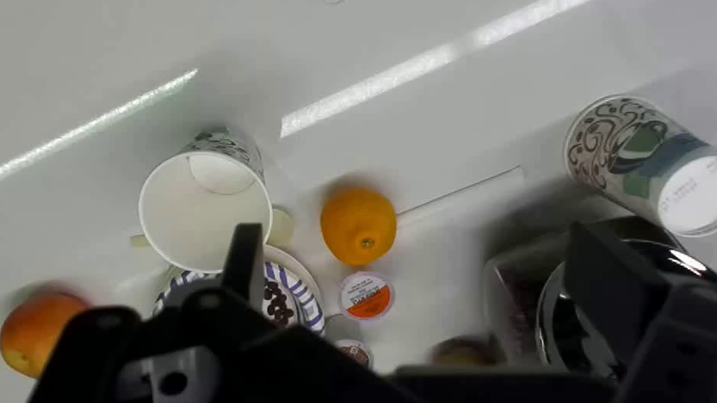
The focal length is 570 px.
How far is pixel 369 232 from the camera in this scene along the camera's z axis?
44.2 centimetres

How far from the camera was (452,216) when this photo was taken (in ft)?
1.667

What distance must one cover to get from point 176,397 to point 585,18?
1.428 feet

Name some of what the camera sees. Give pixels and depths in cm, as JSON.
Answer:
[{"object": "coffee pod", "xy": [367, 295], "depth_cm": 47.8}]

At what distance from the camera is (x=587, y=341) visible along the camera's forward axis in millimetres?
394

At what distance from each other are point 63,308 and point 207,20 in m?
0.276

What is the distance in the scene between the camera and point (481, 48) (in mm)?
450

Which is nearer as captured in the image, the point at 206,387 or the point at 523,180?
the point at 206,387

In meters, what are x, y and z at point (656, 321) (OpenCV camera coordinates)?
(0.052, 0.021, 0.106)

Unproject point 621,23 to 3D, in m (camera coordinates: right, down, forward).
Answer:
(0.202, -0.138, 0.452)

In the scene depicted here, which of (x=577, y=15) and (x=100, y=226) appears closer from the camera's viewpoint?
(x=577, y=15)

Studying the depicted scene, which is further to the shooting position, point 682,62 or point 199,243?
point 682,62

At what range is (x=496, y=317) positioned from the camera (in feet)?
1.586

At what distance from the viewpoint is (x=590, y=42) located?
0.456m

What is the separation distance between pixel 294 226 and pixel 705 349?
1.365 ft

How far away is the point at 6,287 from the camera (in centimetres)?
49.9

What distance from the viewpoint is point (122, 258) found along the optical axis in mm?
497

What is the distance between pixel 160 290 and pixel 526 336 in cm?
31.7
